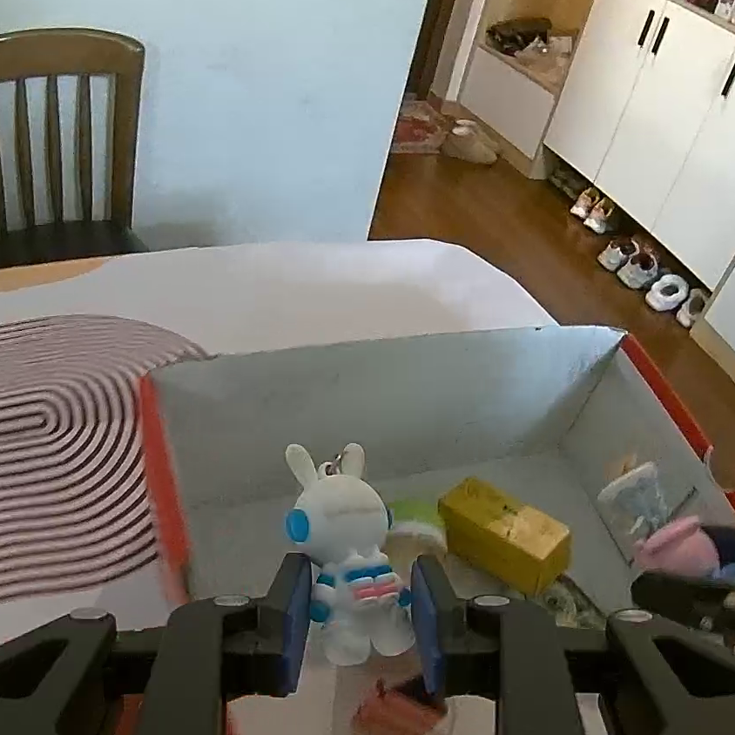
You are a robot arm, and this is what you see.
Input: Would a gripper entering from the right border of the photo reach the yellow carton at pixel x=499, y=535 sooner than one entering from the left border?
Output: yes
Input: Nudging the yellow carton at pixel x=499, y=535 so it sits nearer the image's vertical centre line means moving it which way, left or right?
Output: left
